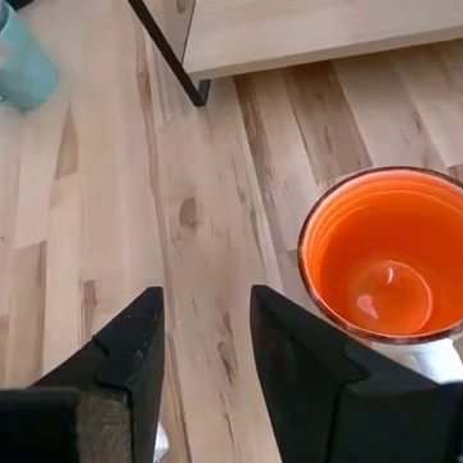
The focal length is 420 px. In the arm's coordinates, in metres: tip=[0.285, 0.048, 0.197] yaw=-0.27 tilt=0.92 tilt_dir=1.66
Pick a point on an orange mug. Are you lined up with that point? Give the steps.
Orange mug: at (404, 248)
Going straight down, the gripper lands at: (320, 392)
Error right in the picture ≈ 0.066 m
Error up in the picture ≈ 0.073 m
Picture right, in the arm's axes = (cos(yaw), sin(yaw)) = (cos(-0.27), sin(-0.27)) = (0.964, -0.267)
Picture up, in the arm's axes = (-sin(yaw), cos(yaw)) = (0.267, 0.964)
Move = error right · picture right + error up · picture up = 0.066 · (0.964, -0.267) + 0.073 · (0.267, 0.964) = (0.083, 0.053) m
Target = tip + move = (0.285, 0.048) + (0.083, 0.053) = (0.368, 0.101) m
Distance to move = √(0.083² + 0.053²) = 0.098 m
Lined up (within 0.02 m)? 0.098 ≥ 0.02, so no
